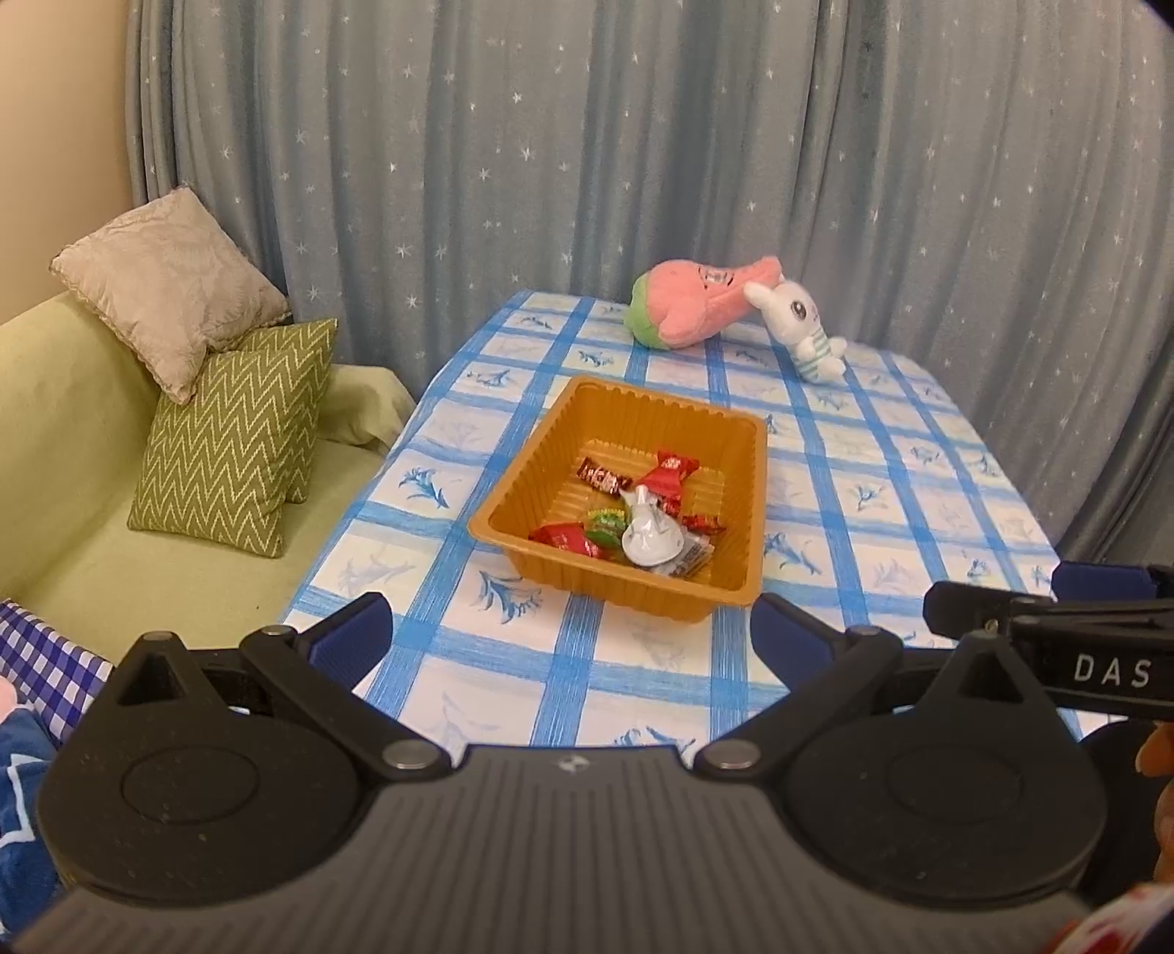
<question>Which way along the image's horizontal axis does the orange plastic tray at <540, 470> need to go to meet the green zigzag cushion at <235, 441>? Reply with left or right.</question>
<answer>left</answer>
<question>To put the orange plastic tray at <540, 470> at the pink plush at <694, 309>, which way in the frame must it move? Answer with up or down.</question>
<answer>up</answer>
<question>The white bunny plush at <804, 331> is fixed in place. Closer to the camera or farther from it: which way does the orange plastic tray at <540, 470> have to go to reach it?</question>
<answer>farther</answer>
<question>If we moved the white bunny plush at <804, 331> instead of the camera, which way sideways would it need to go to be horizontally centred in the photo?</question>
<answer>left</answer>
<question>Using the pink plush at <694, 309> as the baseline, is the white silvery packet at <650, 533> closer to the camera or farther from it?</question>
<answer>closer</answer>
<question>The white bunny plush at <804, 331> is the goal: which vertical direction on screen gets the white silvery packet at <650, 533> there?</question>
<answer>up</answer>
